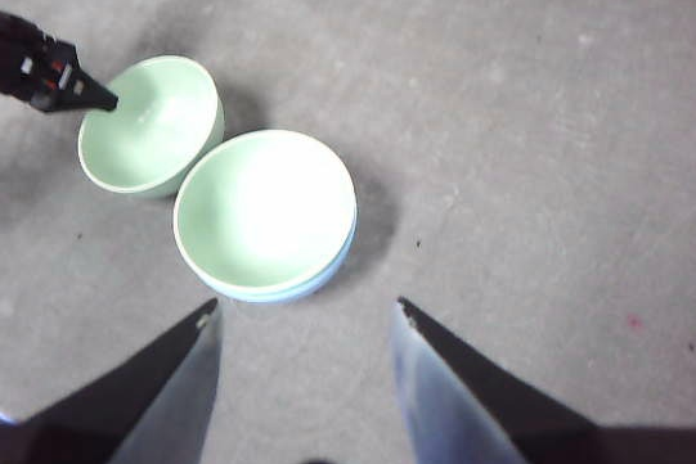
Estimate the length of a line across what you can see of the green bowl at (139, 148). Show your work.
Real size ≈ 14.1 cm
Edges: (99, 185), (204, 68)
Apparent size = √((204 - 99)² + (185 - 68)²) = 157 px
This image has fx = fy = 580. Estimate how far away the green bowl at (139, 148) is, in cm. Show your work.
Depth = focal length × real size / apparent size = 580 × 14.1 / 157 = 52.1 cm
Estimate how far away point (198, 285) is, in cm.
48.3
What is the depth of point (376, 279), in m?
0.458
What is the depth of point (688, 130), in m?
0.472
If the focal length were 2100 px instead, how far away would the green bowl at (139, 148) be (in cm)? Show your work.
Depth = focal length × real size / apparent size = 2100 × 14.1 / 157 = 188.6 cm
